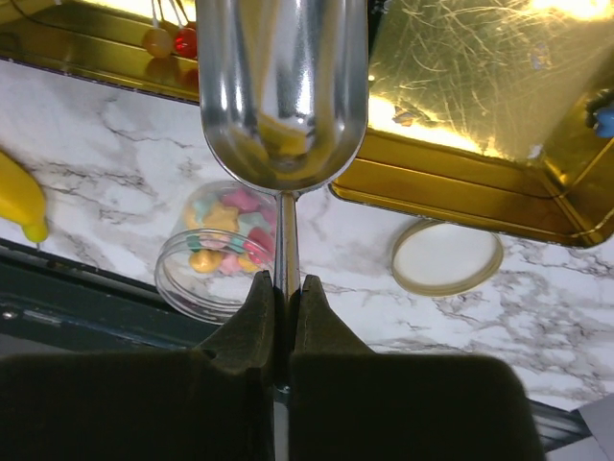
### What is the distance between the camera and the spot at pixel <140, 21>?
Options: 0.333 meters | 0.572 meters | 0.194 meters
0.194 meters

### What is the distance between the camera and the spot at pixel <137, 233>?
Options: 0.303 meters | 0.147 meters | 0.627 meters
0.303 meters

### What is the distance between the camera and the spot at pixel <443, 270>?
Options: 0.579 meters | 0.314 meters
0.314 meters

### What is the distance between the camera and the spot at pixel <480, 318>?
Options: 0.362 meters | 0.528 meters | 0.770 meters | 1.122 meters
0.362 meters

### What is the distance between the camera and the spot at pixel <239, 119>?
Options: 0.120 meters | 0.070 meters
0.120 meters

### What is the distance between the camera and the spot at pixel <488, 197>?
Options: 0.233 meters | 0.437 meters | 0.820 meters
0.233 meters

